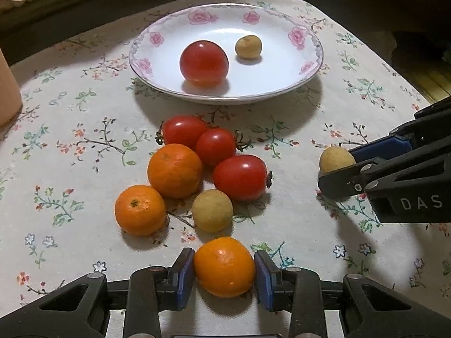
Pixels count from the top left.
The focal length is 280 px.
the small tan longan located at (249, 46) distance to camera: 0.253 m
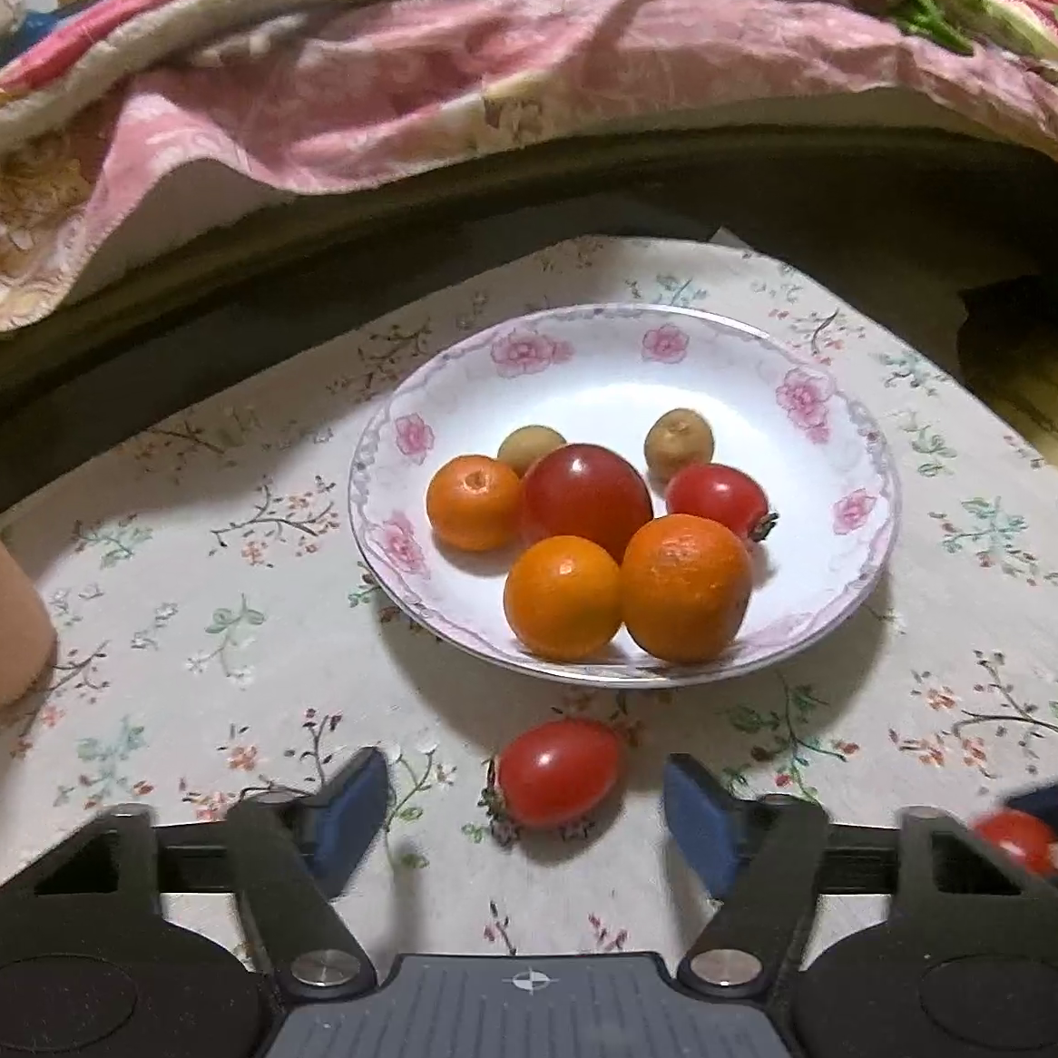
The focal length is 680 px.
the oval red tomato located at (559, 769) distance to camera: 0.165 m
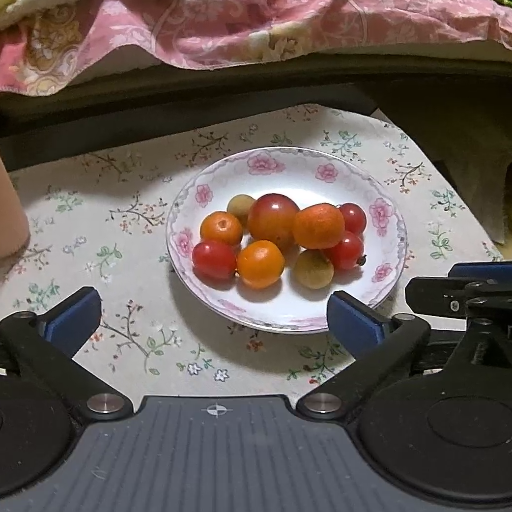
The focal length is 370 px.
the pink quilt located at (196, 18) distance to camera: 0.328 m
